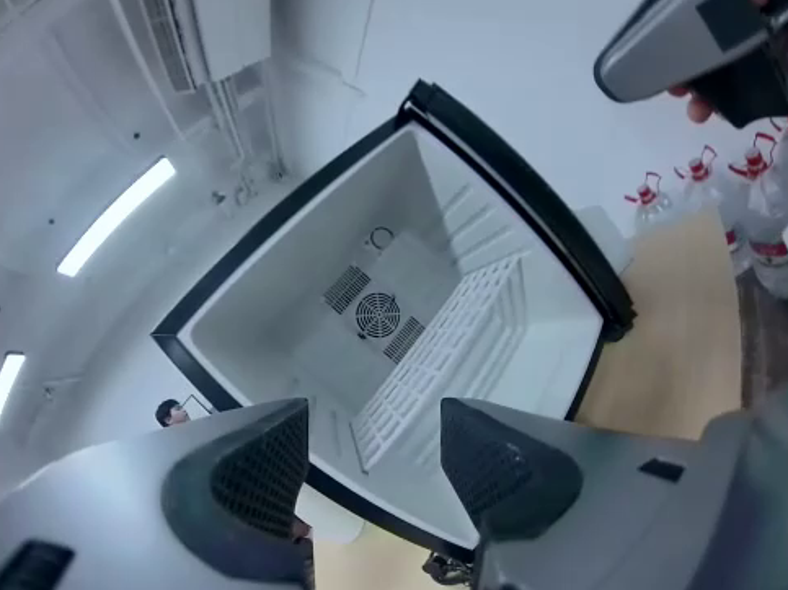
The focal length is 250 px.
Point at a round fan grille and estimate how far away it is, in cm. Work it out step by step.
Location: (377, 313)
Endpoints: (356, 316), (400, 316)
Size in pixels = 400 - 356 = 44 px
Actual size ≈ 8.2 cm
Depth = focal length * actual size / size in pixels = 250 * 8.2 / 44 = 46.6 cm
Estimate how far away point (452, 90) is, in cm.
118.0
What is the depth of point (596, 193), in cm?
101.0
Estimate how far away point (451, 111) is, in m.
0.27
